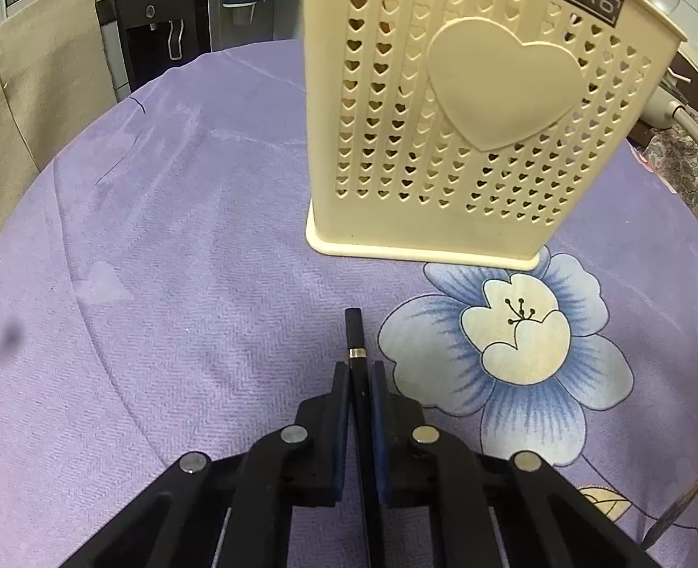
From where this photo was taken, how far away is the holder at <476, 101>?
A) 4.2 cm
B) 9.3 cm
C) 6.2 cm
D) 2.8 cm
B
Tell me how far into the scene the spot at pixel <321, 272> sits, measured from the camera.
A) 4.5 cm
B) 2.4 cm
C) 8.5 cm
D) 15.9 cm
D
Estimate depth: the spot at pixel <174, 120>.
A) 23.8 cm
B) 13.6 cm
A
